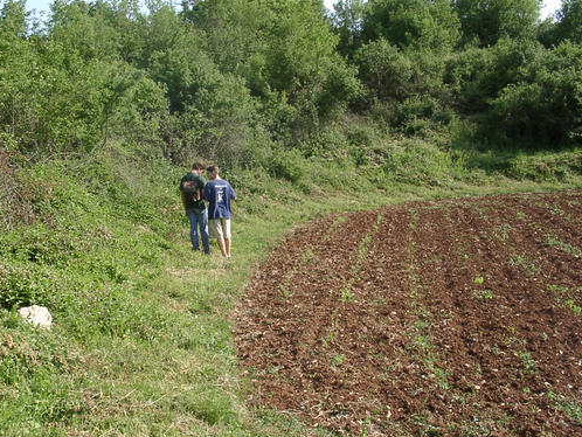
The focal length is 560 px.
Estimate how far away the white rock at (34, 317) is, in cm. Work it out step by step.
Opposite edges: (17, 311), (52, 319)
Actual size ~ 40.7 cm
Size in pixels = sqrt((52 - 17)**2 + (319 - 311)**2) = 36 px
Distance from the camera = focal length * actual size / size in pixels = 560 * 40.7 / 36 = 633.1 cm
